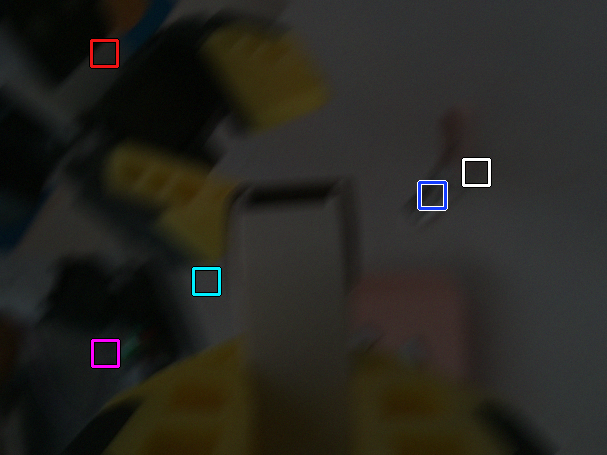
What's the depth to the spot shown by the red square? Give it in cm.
Around 17.3 cm.

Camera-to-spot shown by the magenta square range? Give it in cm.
Its depth is about 58.0 cm.

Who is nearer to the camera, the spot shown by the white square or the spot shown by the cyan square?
That's the spot shown by the white square.

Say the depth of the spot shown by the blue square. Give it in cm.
Its depth is about 31.7 cm.

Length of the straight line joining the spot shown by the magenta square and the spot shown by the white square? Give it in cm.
Looks like 58.1 cm.

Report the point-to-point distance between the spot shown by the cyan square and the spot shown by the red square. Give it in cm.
Around 35.8 cm.

